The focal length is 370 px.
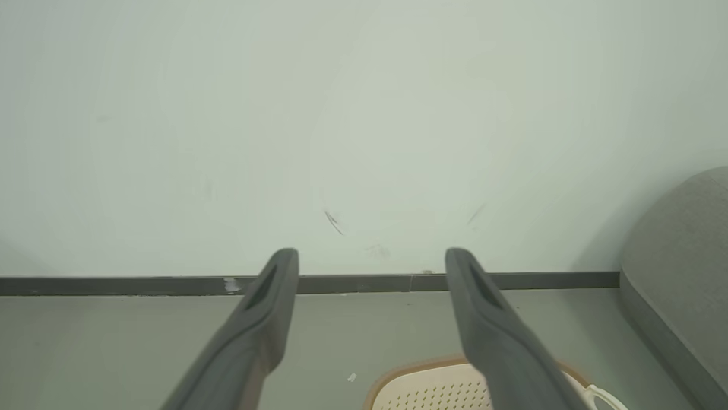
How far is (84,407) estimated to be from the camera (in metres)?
0.541

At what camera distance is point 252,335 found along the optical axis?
0.074m

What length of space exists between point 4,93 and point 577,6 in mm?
789

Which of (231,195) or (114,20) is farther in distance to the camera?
(231,195)

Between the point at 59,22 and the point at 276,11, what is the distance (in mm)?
273

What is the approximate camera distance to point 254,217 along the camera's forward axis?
2.139ft

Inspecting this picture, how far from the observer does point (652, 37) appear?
1.655 ft

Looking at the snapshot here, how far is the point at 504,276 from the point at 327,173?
1.406ft

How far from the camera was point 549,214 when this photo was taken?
2.229 feet

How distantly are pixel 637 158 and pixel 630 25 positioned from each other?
0.232 meters

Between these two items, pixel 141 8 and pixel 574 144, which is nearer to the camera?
pixel 141 8

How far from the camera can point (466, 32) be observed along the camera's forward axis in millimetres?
498

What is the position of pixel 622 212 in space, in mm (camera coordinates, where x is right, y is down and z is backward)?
(490, 15, -684)

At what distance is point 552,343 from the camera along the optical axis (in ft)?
2.202

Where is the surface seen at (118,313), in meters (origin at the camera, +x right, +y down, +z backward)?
(-0.450, 0.199, -0.690)

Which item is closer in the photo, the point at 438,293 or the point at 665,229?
the point at 665,229

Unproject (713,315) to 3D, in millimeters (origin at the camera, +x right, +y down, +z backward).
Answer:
(492, 155, -489)

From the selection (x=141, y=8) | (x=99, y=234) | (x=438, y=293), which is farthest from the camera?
(x=438, y=293)

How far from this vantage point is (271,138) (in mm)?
571

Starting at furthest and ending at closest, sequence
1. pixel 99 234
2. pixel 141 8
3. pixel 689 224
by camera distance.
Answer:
pixel 99 234 > pixel 689 224 > pixel 141 8

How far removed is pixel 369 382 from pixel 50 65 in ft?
2.108

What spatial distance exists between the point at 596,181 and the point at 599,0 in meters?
0.299

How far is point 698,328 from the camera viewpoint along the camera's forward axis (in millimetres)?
514
